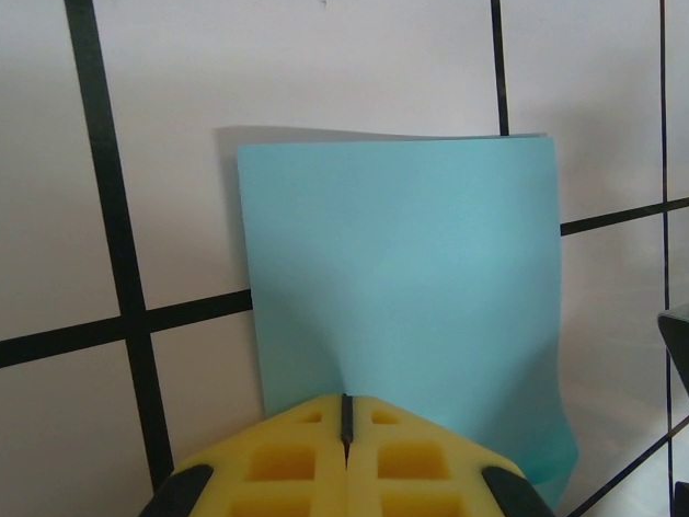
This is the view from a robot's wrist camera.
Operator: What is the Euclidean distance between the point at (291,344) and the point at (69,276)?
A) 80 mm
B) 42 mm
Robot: B) 42 mm
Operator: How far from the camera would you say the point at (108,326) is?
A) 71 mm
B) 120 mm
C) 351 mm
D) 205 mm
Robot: A) 71 mm
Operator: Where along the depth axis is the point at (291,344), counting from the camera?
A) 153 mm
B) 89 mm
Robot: B) 89 mm
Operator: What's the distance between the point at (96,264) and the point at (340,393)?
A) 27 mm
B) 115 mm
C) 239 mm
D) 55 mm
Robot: D) 55 mm
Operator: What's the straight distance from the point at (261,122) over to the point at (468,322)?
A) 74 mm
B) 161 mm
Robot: A) 74 mm
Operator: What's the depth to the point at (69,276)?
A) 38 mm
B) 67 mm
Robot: B) 67 mm
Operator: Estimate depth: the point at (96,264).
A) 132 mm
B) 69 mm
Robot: B) 69 mm
